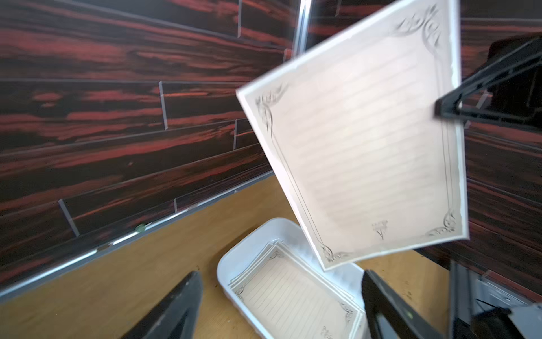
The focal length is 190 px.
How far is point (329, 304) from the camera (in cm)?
43.9
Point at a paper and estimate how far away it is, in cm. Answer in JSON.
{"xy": [365, 158], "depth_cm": 21.6}
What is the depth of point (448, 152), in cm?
19.9
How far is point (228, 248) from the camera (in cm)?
53.1
